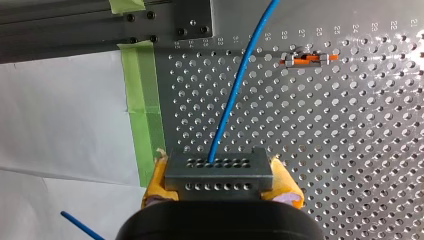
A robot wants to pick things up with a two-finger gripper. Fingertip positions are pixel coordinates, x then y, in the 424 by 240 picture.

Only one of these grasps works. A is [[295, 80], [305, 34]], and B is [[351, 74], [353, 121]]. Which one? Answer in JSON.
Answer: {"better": "A", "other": "misses"}

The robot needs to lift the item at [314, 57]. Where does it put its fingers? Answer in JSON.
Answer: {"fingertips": [[303, 79], [306, 38]]}

